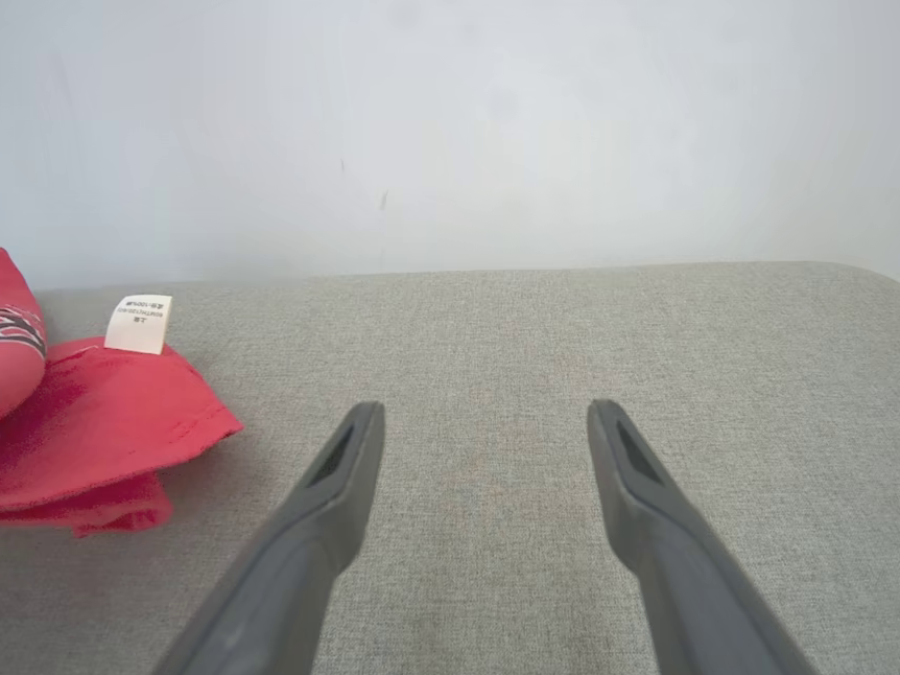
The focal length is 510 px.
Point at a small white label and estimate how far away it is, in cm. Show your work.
Pixel: (139, 324)
Endpoints: (110, 318), (166, 325)
Size in pixels = √((166 − 110)² + (325 − 318)²) = 56 px
Physical size ≈ 2.6 cm
Distance = focal length × physical size ÷ size in pixels = 510 × 2.6 ÷ 56 = 23.7 cm
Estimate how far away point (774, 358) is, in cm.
28.3
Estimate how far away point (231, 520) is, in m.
0.211
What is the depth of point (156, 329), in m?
0.242
